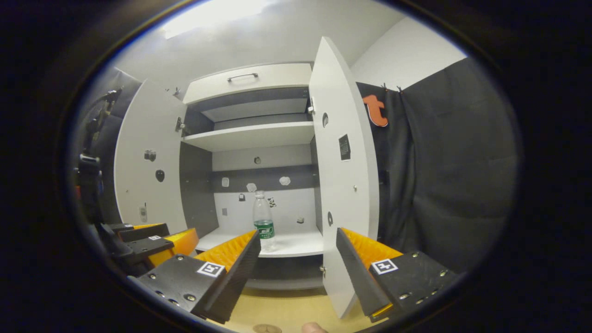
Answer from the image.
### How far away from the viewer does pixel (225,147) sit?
I'd say 576 millimetres.

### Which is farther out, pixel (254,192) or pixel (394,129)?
Pixel (394,129) is further away.

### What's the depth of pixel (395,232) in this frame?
771 millimetres, roughly.

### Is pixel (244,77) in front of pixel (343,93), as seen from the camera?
no

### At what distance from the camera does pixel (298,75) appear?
422 millimetres.

